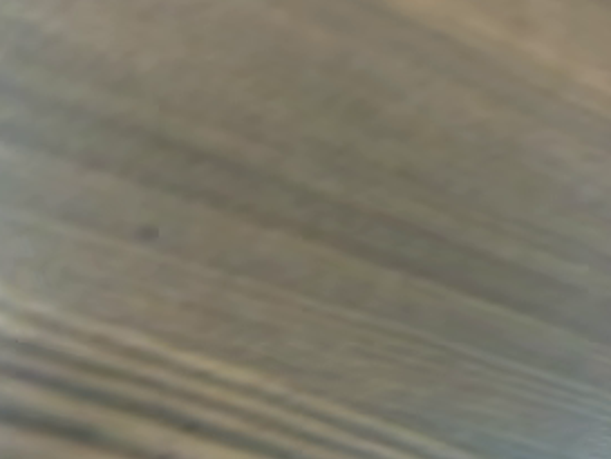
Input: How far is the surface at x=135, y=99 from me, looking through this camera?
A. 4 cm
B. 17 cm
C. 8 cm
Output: B. 17 cm
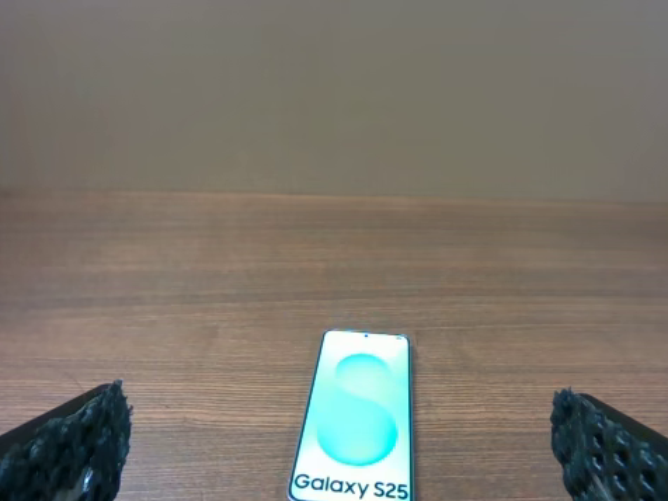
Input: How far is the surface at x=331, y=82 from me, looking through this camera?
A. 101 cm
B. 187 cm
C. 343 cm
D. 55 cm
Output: D. 55 cm
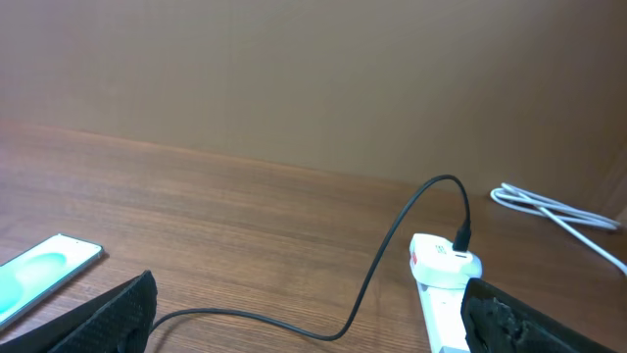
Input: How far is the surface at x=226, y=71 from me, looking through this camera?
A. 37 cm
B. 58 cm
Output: B. 58 cm
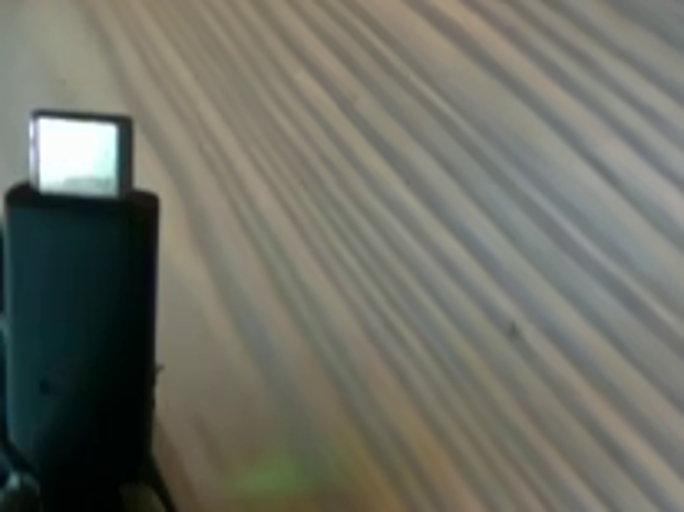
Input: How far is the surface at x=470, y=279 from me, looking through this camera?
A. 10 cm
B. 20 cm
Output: B. 20 cm
